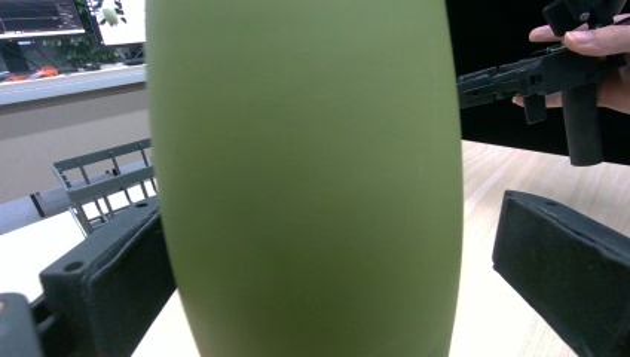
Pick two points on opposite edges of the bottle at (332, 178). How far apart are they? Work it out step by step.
True size ≈ 5.0 cm
Edge pixels: (158, 178), (461, 178)
Size in pixels = 461 - 158 = 303 px
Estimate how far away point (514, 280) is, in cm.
8.7
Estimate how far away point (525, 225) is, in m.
0.08
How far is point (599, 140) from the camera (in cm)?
28.8
